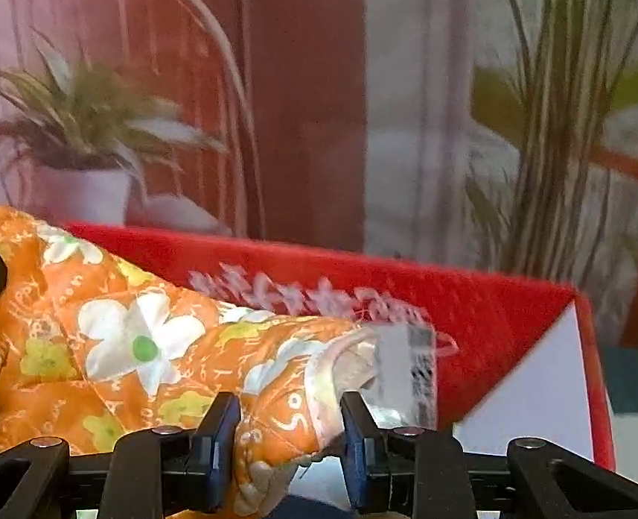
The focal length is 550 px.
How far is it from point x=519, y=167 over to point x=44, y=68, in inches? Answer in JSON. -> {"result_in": 20.2}
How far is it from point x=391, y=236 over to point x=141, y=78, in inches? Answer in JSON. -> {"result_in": 11.9}
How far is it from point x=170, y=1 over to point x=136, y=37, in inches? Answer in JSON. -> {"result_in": 2.1}
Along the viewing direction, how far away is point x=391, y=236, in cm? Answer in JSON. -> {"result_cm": 55.9}
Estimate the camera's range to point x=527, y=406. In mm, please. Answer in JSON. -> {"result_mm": 250}
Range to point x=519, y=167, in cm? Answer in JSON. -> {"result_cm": 48.5}
